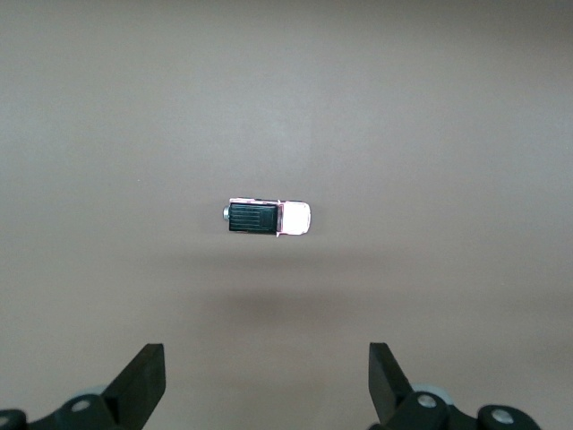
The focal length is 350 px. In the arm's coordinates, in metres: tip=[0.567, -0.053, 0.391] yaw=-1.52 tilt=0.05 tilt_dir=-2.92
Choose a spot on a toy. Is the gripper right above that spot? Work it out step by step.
Toy: at (267, 219)
Going straight down, the gripper lands at: (280, 228)
Error right in the picture ≈ -0.020 m
Error up in the picture ≈ 0.016 m
Picture right, in the arm's axes = (cos(yaw), sin(yaw)) = (cos(-1.52), sin(-1.52)) = (0.051, -0.999)
Picture up, in the arm's axes = (-sin(yaw), cos(yaw)) = (0.999, 0.051)
Move = error right × picture right + error up × picture up = -0.020 × (0.051, -0.999) + 0.016 × (0.999, 0.051) = (0.015, 0.021) m
Goal = tip + move = (0.567, -0.053) + (0.015, 0.021) = (0.582, -0.032) m
Length of the move = √(0.015² + 0.021²) = 0.026 m
Lined up (within 0.02 m)? 0.026 ≥ 0.02, so no
